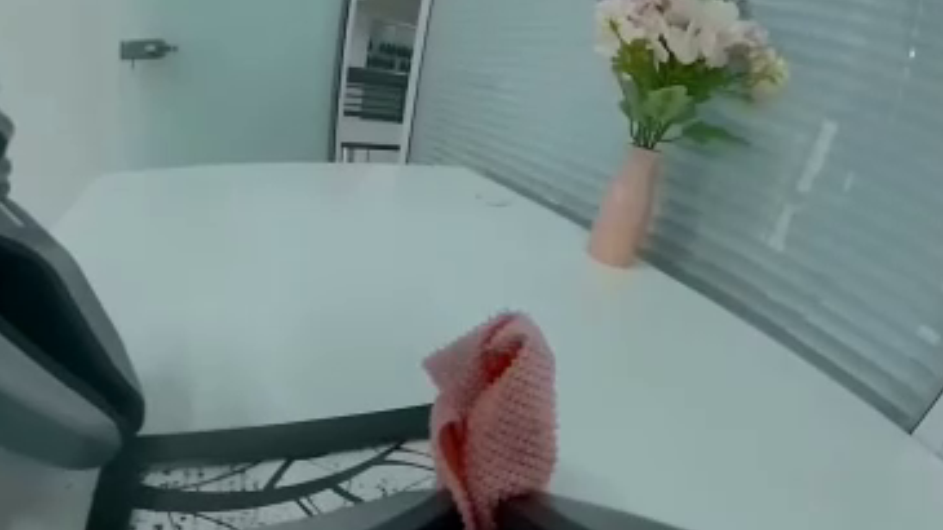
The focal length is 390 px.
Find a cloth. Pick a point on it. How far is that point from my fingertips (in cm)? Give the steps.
Where the fingertips would meet: at (459, 479), depth: about 10.7 cm
Cloth: at (499, 389), depth: about 10.4 cm
Forward = object depth - fingertip depth = 10.4 - 10.7 = -0.3 cm
Right of the fingertips: about 1.1 cm
Down from the fingertips: about -2.8 cm
Straight-line distance = sqrt(forward^2 + right^2 + down^2) = sqrt((-0.3)^2 + 1.1^2 + (-2.8)^2) = 3.0 cm
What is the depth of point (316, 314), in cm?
23.9
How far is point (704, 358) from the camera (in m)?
0.28
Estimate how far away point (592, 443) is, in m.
0.19
